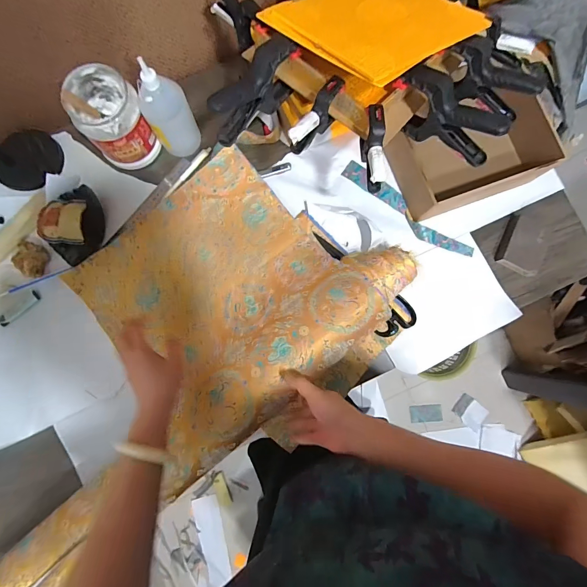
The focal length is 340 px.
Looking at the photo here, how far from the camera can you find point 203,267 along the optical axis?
639 millimetres

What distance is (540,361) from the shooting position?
3.611 feet

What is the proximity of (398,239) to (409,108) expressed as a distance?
0.239 m

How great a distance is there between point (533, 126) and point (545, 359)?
791mm

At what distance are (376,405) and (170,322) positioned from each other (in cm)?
91.7

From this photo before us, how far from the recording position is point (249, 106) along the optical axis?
49.8 cm

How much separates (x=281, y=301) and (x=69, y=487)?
0.494 meters

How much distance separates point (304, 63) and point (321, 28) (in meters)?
0.045

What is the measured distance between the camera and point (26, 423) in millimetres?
593

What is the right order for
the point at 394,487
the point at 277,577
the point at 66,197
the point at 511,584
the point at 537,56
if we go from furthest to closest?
the point at 537,56
the point at 66,197
the point at 394,487
the point at 277,577
the point at 511,584

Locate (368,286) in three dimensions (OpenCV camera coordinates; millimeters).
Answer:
(118, -11, 530)

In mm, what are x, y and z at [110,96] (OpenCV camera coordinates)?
(-330, -355, 606)

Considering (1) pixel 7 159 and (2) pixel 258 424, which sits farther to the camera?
(1) pixel 7 159

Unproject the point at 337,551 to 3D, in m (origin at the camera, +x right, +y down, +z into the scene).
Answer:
(0.035, 0.206, 0.269)

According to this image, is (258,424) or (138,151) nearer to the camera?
(258,424)

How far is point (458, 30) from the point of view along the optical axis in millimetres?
442

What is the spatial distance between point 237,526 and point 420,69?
4.635 ft

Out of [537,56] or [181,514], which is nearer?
[537,56]

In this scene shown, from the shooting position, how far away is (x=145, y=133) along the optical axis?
602 millimetres

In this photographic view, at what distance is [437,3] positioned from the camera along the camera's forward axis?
48.9 centimetres

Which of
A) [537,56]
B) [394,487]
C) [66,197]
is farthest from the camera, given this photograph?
[537,56]

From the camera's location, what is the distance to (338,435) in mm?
446

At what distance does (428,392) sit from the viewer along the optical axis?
1322 mm
